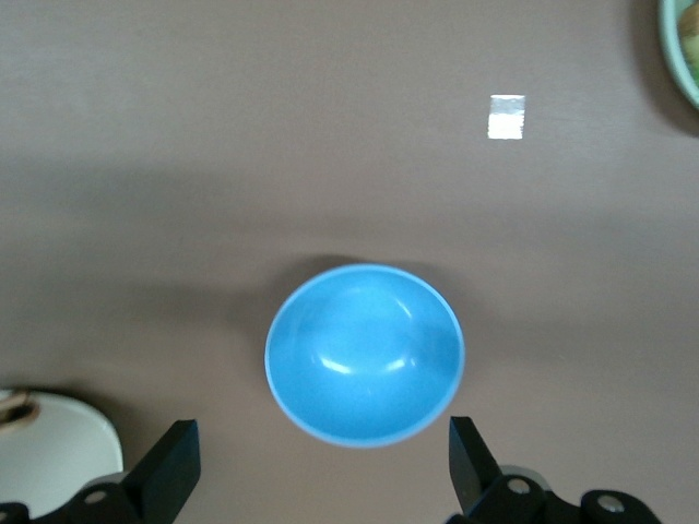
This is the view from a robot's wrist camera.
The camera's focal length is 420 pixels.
The vertical direction in the image that takes the gripper away from the pale mint-green bowl @ (673, 48) is down.
Side of the pale mint-green bowl @ (673, 48) the gripper is on (as seen in the image): left
As seen in the photo, from the gripper the blue bowl @ (365, 355) is off to the right.
The vertical direction in the picture that takes the pale mint-green bowl @ (673, 48) to the blue bowl @ (365, 355) is down.
